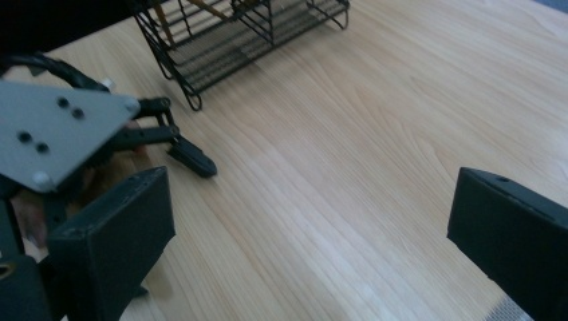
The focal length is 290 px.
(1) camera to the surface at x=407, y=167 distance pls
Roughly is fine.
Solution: 240 millimeters.
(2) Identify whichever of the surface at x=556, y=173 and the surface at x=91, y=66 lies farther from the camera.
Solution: The surface at x=91, y=66.
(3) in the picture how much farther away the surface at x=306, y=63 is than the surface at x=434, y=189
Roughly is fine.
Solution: 92 millimeters.
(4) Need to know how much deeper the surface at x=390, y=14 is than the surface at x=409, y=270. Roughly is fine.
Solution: 164 millimeters.
